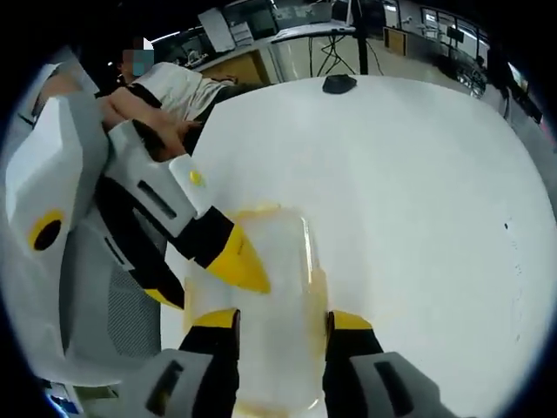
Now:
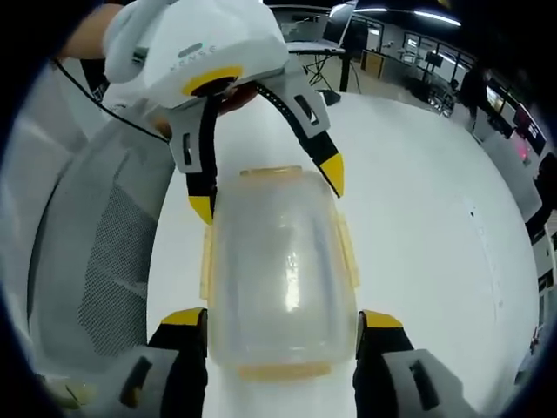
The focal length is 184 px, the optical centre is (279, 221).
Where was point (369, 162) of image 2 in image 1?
[386, 163]
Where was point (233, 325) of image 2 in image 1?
hidden
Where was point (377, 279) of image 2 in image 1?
[374, 314]
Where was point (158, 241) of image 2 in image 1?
[166, 257]
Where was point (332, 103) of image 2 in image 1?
[348, 89]
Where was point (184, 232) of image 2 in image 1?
hidden
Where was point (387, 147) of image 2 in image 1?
[410, 141]
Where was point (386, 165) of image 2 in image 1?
[407, 166]
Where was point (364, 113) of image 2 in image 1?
[383, 99]
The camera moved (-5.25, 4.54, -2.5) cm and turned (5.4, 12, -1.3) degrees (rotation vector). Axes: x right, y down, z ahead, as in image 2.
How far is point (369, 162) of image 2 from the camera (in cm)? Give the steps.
Match in image 1: (386, 163)
Lens distortion: too large to triangulate
Depth by eye ≈ 28.7 cm
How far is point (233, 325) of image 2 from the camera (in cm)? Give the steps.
Match in image 1: hidden, so can't triangulate
Depth by eye ≈ 15.4 cm
